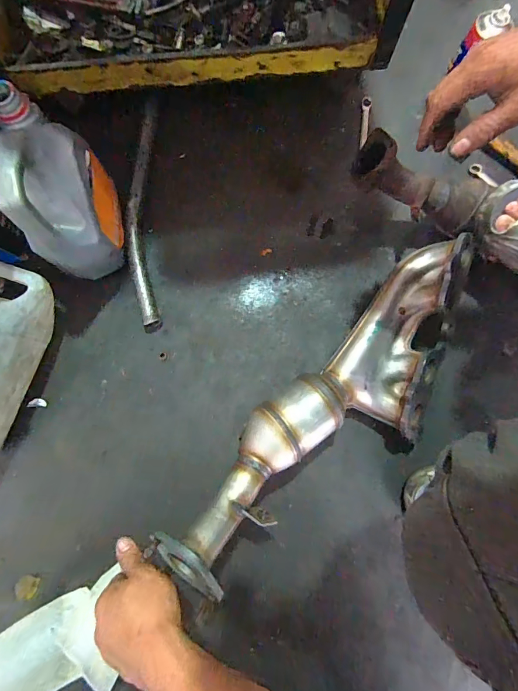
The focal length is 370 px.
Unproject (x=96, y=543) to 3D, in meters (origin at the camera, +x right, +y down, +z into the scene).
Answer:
(-0.260, 0.313, 0.588)

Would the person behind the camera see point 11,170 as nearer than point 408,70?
Yes

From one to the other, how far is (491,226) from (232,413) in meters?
0.516

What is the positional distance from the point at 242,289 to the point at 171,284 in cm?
13.3

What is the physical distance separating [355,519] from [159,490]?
0.340 m

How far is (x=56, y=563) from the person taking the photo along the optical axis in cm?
60.6

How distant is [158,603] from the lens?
367mm

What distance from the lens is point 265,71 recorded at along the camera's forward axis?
0.630m

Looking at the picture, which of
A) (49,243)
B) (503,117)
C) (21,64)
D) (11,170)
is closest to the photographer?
(503,117)

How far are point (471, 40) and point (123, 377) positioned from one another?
2.784 feet

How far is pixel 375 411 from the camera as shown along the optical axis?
0.618 metres

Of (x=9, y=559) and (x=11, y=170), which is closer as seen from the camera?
(x=11, y=170)

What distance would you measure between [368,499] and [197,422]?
32.8 cm

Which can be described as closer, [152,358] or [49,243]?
[49,243]

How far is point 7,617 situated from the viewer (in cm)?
58.8

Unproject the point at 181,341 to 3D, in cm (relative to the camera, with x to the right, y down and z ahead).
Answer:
(-14.2, -0.8, 65.6)

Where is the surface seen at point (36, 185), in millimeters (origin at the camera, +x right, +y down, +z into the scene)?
(-301, -216, 468)

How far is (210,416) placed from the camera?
63.8cm

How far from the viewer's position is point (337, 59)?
0.623 metres

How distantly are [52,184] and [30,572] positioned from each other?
2.032 ft

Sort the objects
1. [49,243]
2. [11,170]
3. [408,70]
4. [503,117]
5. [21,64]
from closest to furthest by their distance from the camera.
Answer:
[503,117], [11,170], [49,243], [21,64], [408,70]

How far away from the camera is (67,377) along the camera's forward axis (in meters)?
0.650

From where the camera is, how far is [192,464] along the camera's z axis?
0.607 m
